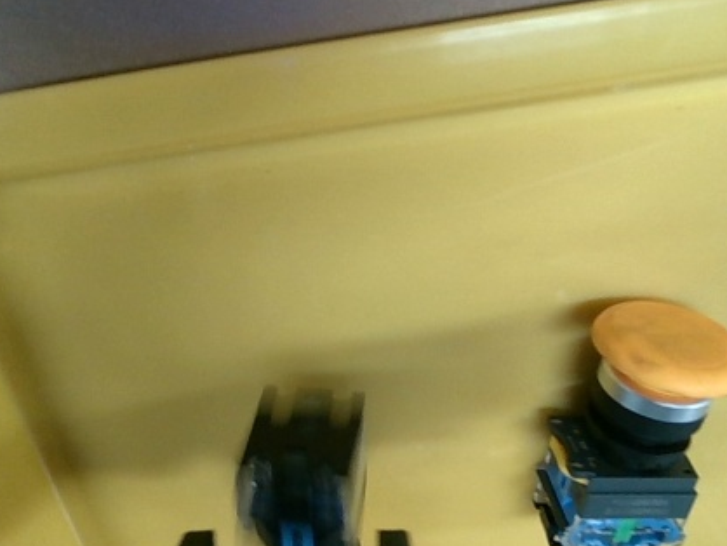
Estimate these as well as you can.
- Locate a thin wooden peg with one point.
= not in this picture
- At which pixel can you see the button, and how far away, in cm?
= [301, 531], 15.7 cm
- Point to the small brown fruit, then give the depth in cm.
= not in the image
